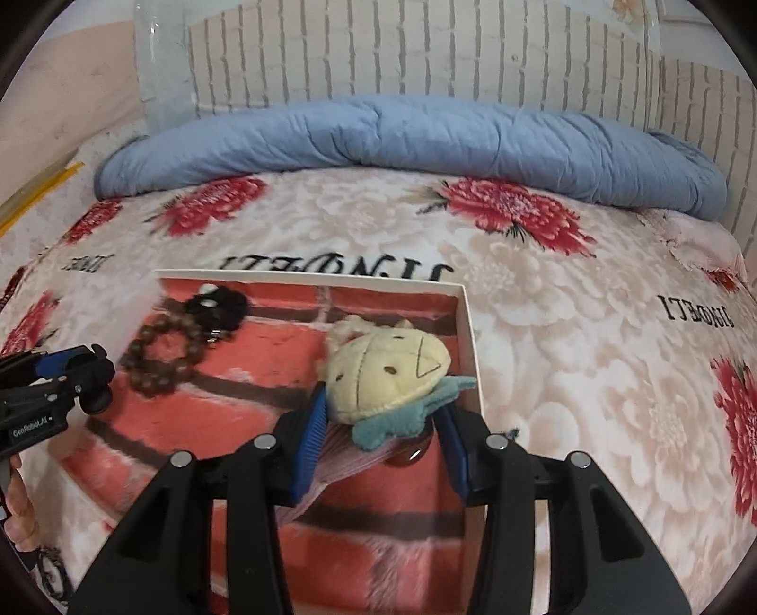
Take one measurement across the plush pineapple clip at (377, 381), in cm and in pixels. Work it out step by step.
True size ≈ 5.2 cm
Endpoints: (333, 421), (431, 334)
Size in pixels = √((431 − 333)² + (421 − 334)²) = 131 px
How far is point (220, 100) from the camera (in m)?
0.777
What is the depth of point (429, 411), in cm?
9.9
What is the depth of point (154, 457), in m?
0.147
